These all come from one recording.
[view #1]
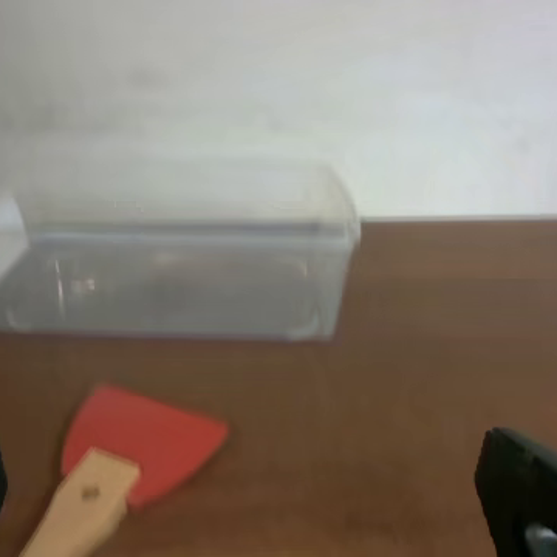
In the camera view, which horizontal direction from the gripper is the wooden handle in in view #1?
Left

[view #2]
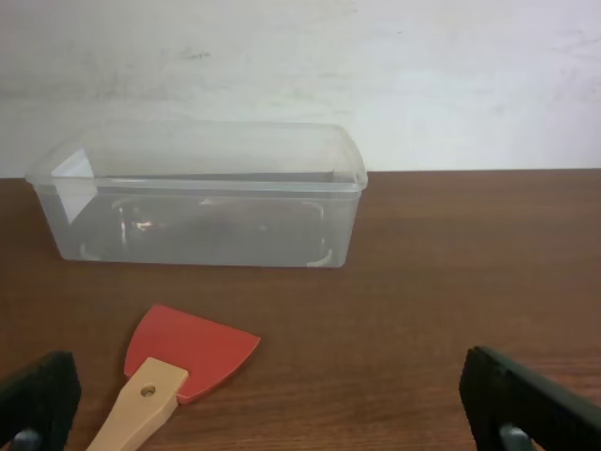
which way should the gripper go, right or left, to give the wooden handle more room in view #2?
Right

